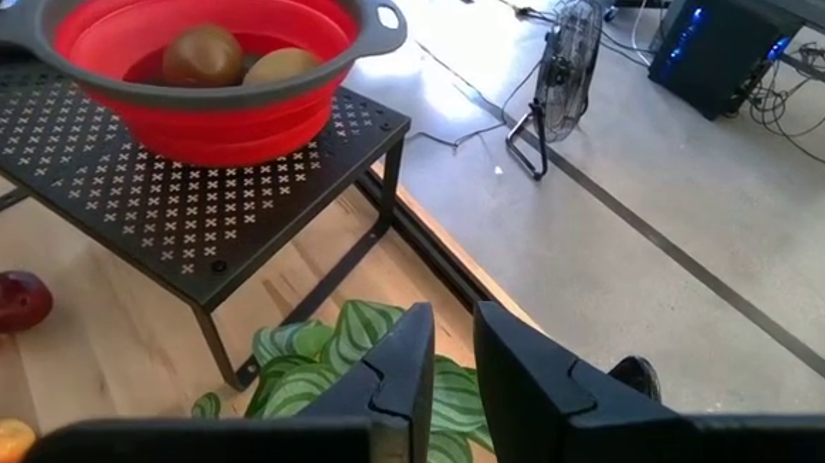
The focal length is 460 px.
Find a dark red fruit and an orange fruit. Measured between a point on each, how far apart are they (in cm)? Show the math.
Dark red fruit: pixel (12, 297), depth ≈ 33.4 cm
Orange fruit: pixel (4, 438), depth ≈ 29.1 cm
Gap across the image ≈ 9.1 cm
Depth gap = 33.4 − 29.1 = 4.3 cm
Distance = √(gap across the image² + depth gap²) = √(9.1² + 4.3²) = 10.1 cm
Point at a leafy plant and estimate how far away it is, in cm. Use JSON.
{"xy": [308, 351], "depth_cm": 26.4}
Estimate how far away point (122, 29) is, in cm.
31.6
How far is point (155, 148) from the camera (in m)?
0.282
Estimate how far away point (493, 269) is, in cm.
154.3
